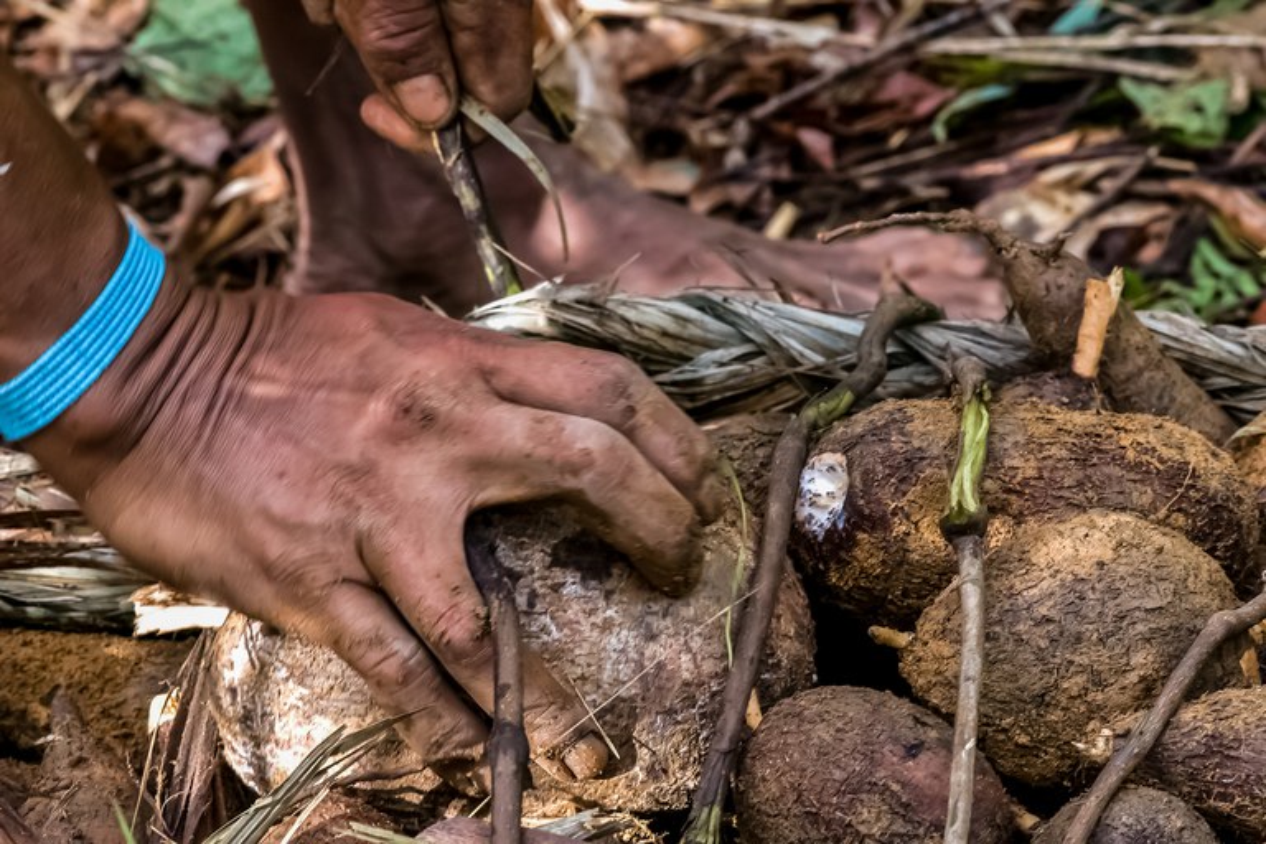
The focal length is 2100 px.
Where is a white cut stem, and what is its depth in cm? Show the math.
Pixel: (1097, 322)
Endpoints: (1080, 376), (1116, 267)
Span in the image = √((1116 - 1080)² + (376 - 267)²) = 115 px
Real span ≈ 3.5 cm
Depth = focal length · real span / span in the image = 2100 · 3.5 / 115 = 63.9 cm
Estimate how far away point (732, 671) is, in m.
0.575
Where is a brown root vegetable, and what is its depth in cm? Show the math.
Pixel: (572, 637)
Endpoints: (216, 711), (805, 617)
Span in the image = √((805 - 216)² + (711 - 617)²) = 596 px
Real span ≈ 16.8 cm
Depth = focal length · real span / span in the image = 2100 · 16.8 / 596 = 59.2 cm
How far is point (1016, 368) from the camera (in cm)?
68.7
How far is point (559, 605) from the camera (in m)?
0.587
